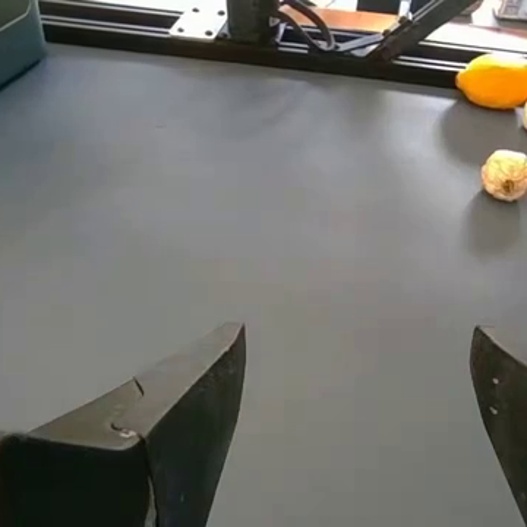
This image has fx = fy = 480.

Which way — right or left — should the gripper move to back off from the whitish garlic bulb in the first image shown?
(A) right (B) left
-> B
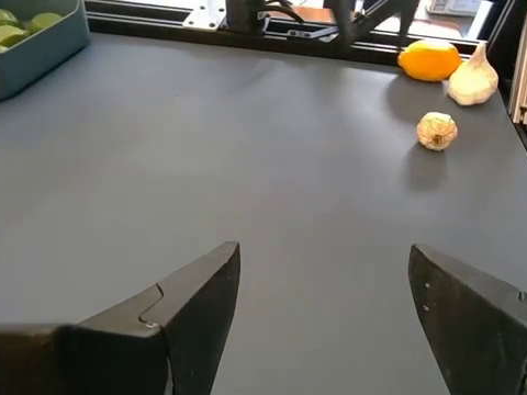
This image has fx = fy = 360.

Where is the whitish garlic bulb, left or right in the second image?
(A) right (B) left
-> A
